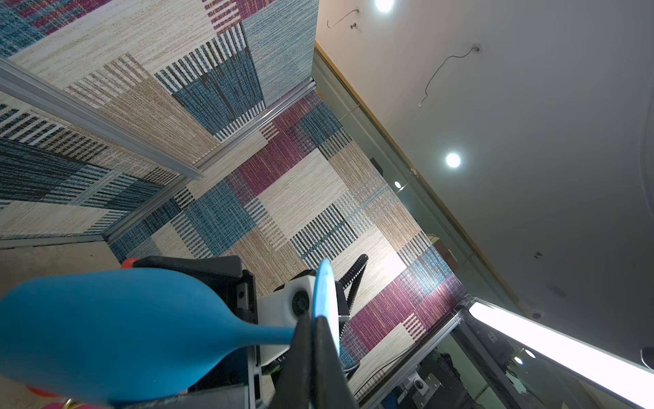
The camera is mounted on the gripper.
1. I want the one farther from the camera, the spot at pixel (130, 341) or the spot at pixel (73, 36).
spot at pixel (73, 36)
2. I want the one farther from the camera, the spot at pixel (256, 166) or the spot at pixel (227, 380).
spot at pixel (256, 166)
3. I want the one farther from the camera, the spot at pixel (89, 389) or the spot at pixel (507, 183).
spot at pixel (507, 183)
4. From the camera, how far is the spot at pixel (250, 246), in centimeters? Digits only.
87.0
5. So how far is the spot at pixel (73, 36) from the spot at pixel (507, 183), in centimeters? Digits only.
242.2
